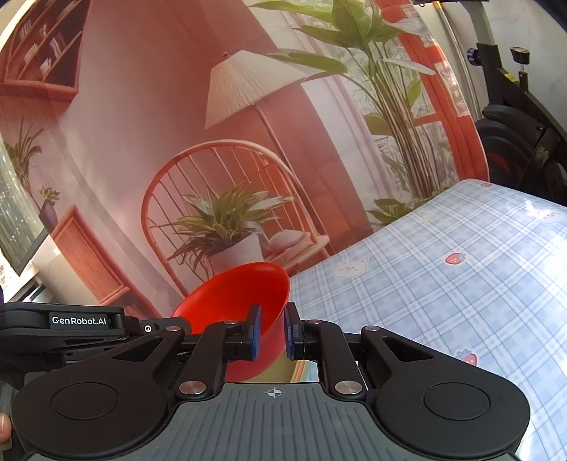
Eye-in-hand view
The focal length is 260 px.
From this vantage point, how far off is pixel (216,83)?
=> 47.5cm
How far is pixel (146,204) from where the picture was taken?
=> 59.3cm
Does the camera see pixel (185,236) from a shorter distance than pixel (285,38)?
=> no
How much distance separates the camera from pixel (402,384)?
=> 5.3cm
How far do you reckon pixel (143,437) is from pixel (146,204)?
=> 63.9cm
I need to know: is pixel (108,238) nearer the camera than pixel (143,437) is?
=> no
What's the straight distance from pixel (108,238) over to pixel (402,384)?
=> 75.5cm
